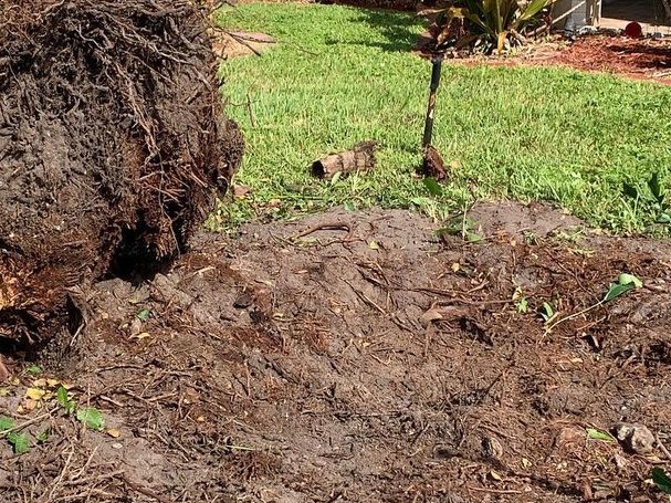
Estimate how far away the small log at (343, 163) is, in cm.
616.0
